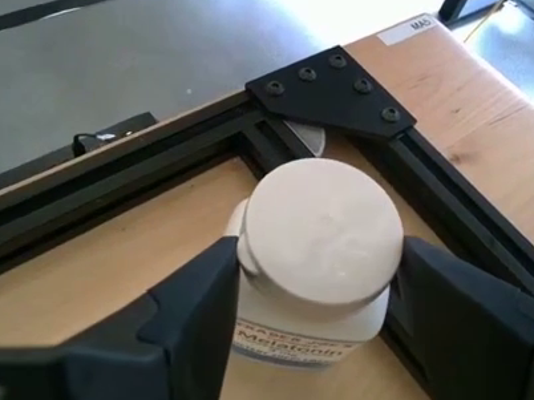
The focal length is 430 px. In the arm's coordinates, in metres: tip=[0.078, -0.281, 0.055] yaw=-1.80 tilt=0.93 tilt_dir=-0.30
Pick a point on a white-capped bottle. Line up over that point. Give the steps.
White-capped bottle: pixel (316, 259)
Going straight down, the gripper lands at: (330, 253)
Gap right in the image ~ -0.005 m
Gap up in the image ~ -0.005 m
Image right, in the arm's axes = (cos(yaw), sin(yaw)) = (cos(-1.80), sin(-1.80)) = (-0.227, -0.974)
Image up, in the arm's axes = (-sin(yaw), cos(yaw)) = (0.974, -0.227)
Move = gap right * image right + gap up * image up = -0.005 * (-0.227, -0.974) + (-0.005) * (0.974, -0.227) = (-0.004, 0.006) m
Goal = tip + move = (0.078, -0.281) + (-0.004, 0.006) = (0.074, -0.275) m
Length of the move = sqrt((-0.004)**2 + 0.006**2) = 0.007 m
Lined up before moving (within 0.02 m)? 0.007 < 0.02, so yes
